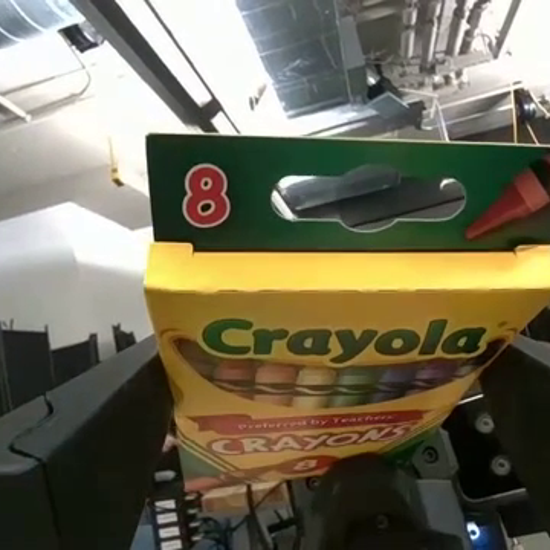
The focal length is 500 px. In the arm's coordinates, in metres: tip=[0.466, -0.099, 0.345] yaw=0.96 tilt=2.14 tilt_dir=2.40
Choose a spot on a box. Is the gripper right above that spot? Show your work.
Box: at (338, 352)
Where the gripper would land: (345, 391)
Error right in the image ≈ -0.002 m
Error up in the image ≈ -0.017 m (as if seen from straight overhead; perspective puts the point's pixel above the landing spot)
Image right, in the arm's axes = (cos(yaw), sin(yaw)) = (cos(0.96), sin(0.96)) = (0.574, 0.819)
Image up, in the arm's axes = (-sin(yaw), cos(yaw)) = (-0.819, 0.574)
Move = error right * image right + error up * image up = -0.002 * (0.574, 0.819) + (-0.017) * (-0.819, 0.574) = (0.013, -0.011) m
New position = tip + move = (0.466, -0.099) + (0.013, -0.011) = (0.479, -0.110) m
Distance to move = sqrt(0.013^2 + (-0.011)^2) = 0.017 m
Lined up (within 0.02 m)? 0.017 < 0.02, so yes
